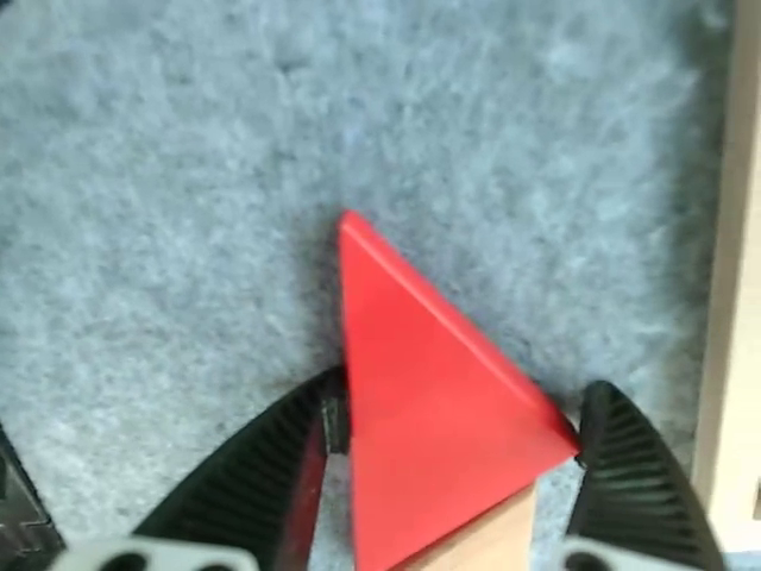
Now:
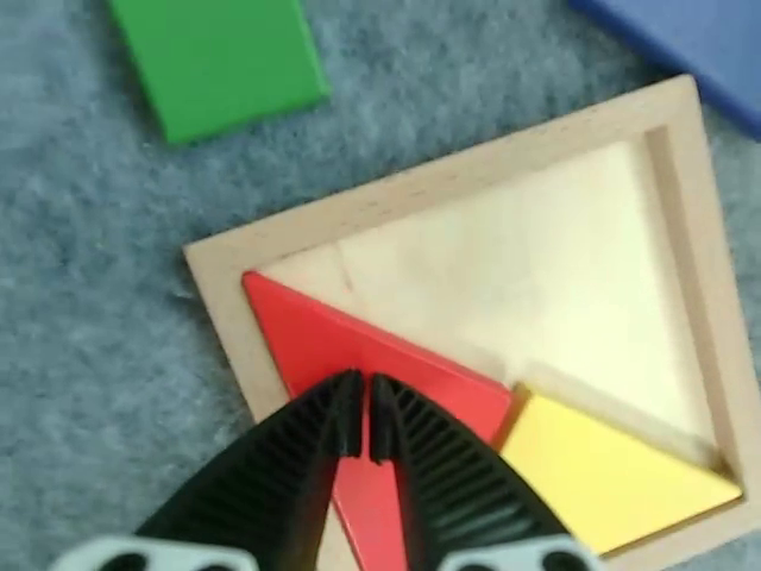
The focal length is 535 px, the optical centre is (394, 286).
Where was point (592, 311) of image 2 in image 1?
out of view
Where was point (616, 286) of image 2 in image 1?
out of view
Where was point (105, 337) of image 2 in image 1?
[572, 69]
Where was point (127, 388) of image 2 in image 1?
[571, 149]
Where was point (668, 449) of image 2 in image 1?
out of view
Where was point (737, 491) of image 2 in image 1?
out of view
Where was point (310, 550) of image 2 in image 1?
on the gripper
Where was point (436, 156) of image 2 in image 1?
out of view
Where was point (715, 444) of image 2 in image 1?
out of view
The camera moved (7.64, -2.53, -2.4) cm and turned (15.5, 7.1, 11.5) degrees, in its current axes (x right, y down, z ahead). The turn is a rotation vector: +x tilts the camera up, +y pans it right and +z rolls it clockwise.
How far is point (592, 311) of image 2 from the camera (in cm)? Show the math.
In image 1: out of view, so can't triangulate
Depth by eye ~ 13.4 cm
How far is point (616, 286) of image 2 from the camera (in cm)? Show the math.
In image 1: out of view, so can't triangulate
Depth by eye ~ 13.3 cm
